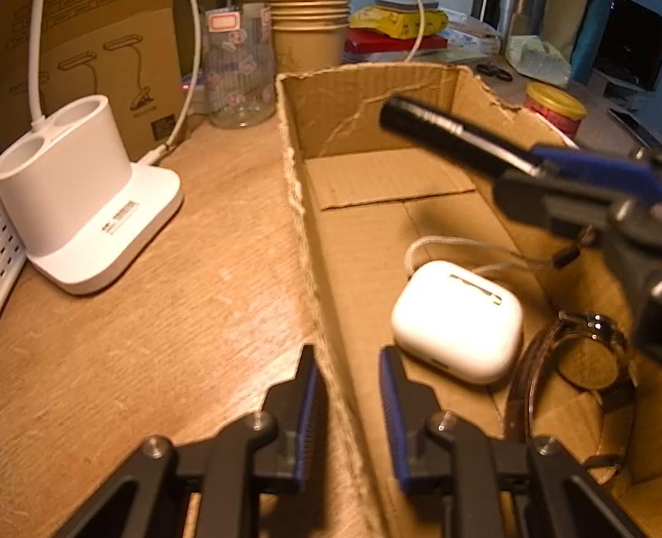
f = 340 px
the camera and the earbud case at pixel [456, 321] less than 0.09 meters apart? (yes/no) Answer: No.
the camera and the spot at [298, 0] less than 0.4 meters apart? (yes/no) Answer: Yes.
the camera and the spot at [184, 151] less than 0.3 meters apart? (yes/no) Answer: Yes.
